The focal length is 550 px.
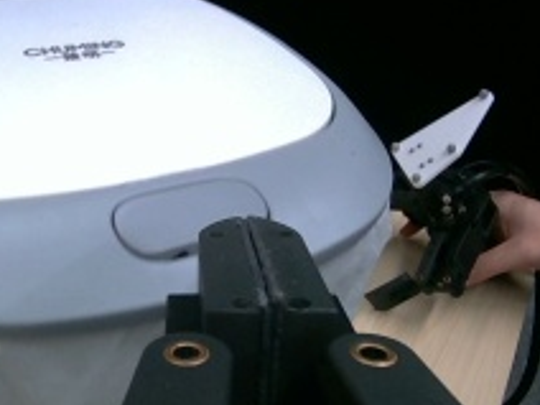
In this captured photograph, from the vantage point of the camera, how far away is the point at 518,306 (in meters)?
0.523

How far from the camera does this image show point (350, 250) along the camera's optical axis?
0.163 metres

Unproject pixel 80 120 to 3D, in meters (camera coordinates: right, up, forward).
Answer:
(-0.057, 0.025, 0.162)

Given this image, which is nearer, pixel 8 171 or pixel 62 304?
pixel 62 304

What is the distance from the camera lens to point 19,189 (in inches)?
5.28

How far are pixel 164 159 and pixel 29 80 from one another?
5.9 centimetres

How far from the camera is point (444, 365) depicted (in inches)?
17.71

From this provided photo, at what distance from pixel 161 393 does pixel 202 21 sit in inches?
7.88

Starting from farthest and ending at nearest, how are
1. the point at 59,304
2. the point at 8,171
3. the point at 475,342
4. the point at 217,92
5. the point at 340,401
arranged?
1. the point at 475,342
2. the point at 217,92
3. the point at 8,171
4. the point at 59,304
5. the point at 340,401

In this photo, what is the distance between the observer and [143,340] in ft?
0.419

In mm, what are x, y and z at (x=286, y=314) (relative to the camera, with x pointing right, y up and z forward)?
(2, -16, 80)

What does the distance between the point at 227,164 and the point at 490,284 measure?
44.6cm

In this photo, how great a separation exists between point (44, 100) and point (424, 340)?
386 millimetres

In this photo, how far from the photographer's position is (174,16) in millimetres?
234

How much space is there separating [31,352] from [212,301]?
6.0 centimetres

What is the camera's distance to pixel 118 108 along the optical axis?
171 millimetres

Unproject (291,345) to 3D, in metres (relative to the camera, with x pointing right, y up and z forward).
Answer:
(0.003, -0.021, 0.081)

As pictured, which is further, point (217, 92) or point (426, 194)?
point (426, 194)

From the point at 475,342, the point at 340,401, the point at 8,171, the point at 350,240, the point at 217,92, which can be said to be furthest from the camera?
the point at 475,342

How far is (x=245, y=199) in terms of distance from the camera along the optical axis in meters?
0.152

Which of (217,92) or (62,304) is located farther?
(217,92)

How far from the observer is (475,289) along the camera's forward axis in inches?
20.89

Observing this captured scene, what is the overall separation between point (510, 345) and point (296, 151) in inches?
15.17
